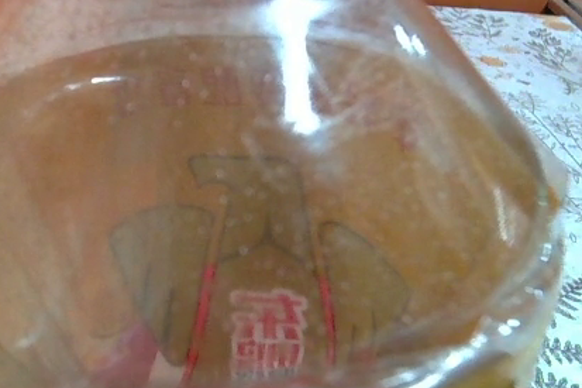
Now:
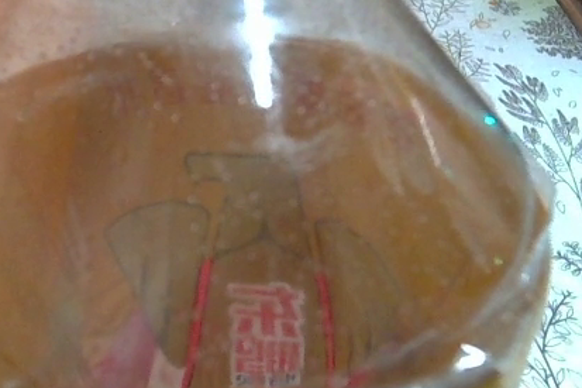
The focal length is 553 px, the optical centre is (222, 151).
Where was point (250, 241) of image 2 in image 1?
moved
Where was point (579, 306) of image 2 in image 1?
out of view
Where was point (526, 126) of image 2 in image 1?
out of view
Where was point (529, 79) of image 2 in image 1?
out of view
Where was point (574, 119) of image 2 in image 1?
out of view
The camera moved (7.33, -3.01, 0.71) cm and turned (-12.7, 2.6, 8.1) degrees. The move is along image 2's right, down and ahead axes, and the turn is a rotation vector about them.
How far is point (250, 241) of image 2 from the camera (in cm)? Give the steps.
In image 1: it moved, so can't triangulate
Depth ≈ 20.9 cm
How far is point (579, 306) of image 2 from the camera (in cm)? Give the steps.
In image 1: out of view, so can't triangulate
Depth ≈ 18.8 cm
